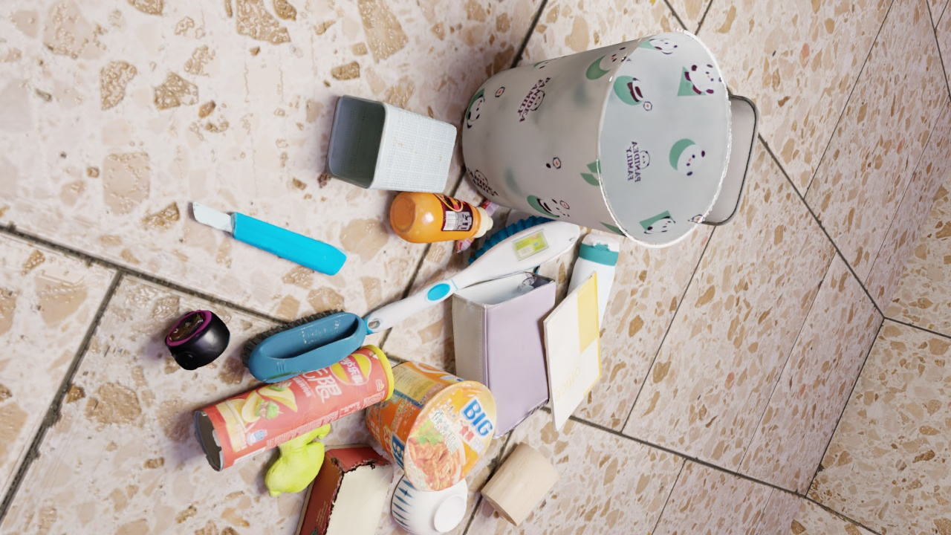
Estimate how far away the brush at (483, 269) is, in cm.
88.7
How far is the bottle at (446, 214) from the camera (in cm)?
84.8
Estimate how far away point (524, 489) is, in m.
1.070
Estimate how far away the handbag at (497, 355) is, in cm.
96.2
